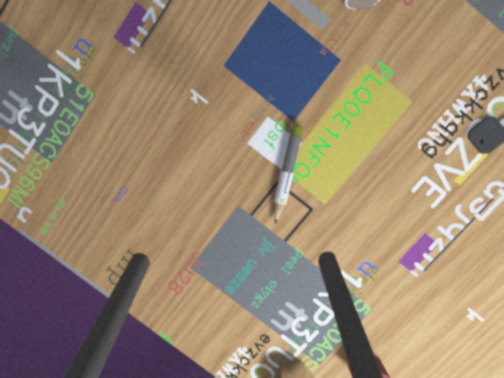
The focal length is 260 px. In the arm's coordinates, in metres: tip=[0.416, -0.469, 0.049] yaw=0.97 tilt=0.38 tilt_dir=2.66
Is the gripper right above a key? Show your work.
Key: pixel (487, 135)
Spot straight below the gripper: (247, 213)
Error right in the image: about 0.196 m
Error up in the image: about 0.066 m
Image right, in the arm's axes = (cos(yaw), sin(yaw)) = (cos(0.97), sin(0.97)) = (0.565, 0.825)
Image up, in the arm's axes = (-sin(yaw), cos(yaw)) = (-0.825, 0.565)
Move = error right * image right + error up * image up = 0.196 * (0.565, 0.825) + 0.066 * (-0.825, 0.565) = (0.056, 0.199) m
Goal = tip + move = (0.416, -0.469) + (0.056, 0.199) = (0.472, -0.270) m
Distance to move = sqrt(0.056^2 + 0.199^2) = 0.207 m
Lined up (within 0.02 m)? 0.207 >= 0.02, so no
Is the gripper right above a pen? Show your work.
Pen: pixel (287, 169)
Spot straight below the gripper: (247, 213)
Error right in the image: about 0.035 m
Error up in the image: about 0.040 m
Image right, in the arm's axes = (cos(yaw), sin(yaw)) = (cos(0.97), sin(0.97)) = (0.565, 0.825)
Image up, in the arm's axes = (-sin(yaw), cos(yaw)) = (-0.825, 0.565)
Move = error right * image right + error up * image up = 0.035 * (0.565, 0.825) + 0.040 * (-0.825, 0.565) = (-0.013, 0.051) m
Goal = tip + move = (0.416, -0.469) + (-0.013, 0.051) = (0.403, -0.418) m
Distance to move = sqrt((-0.013)^2 + 0.051^2) = 0.053 m
Lined up (within 0.02 m)? 0.053 >= 0.02, so no
